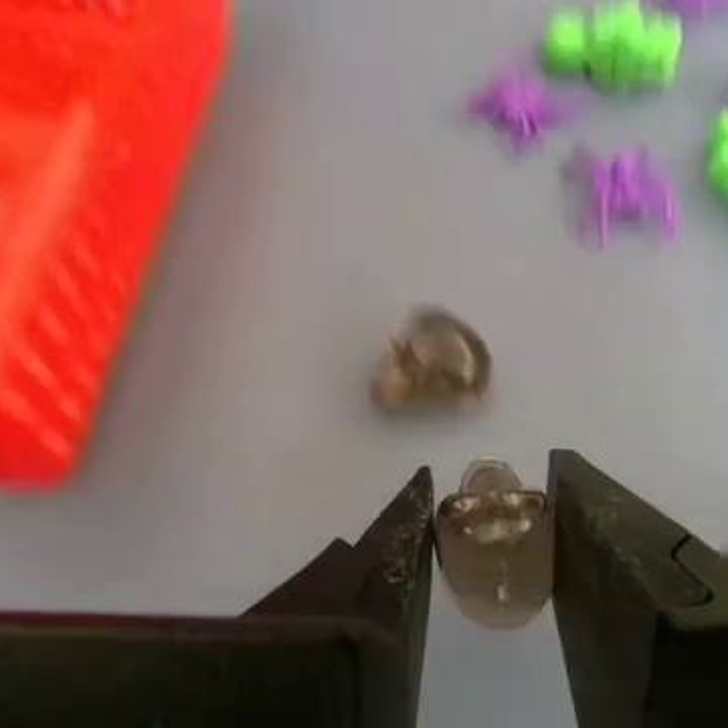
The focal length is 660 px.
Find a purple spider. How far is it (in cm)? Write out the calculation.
Position in the image: (627, 189)
Edges: (587, 199), (672, 194)
Span in the image = √((672 - 587)² + (199 - 194)²) = 85 px
True span ≈ 2.2 cm
Distance = focal length · true span / span in the image = 660 · 2.2 / 85 = 17.1 cm
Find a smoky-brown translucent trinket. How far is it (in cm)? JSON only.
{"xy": [498, 516], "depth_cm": 8.8}
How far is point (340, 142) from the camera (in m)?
0.17
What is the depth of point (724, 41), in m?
0.19
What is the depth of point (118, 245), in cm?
12.0
